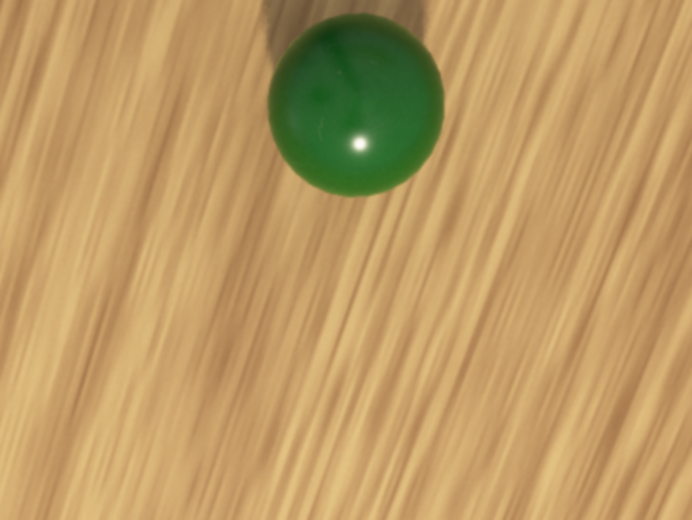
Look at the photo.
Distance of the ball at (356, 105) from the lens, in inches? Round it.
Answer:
7
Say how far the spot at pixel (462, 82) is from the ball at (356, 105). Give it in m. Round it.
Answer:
0.07
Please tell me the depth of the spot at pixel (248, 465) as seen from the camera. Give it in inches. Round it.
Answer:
10
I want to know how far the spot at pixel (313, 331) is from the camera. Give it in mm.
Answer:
245
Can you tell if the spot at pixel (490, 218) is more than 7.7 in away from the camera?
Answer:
Yes.
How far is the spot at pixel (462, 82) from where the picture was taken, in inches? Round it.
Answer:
9
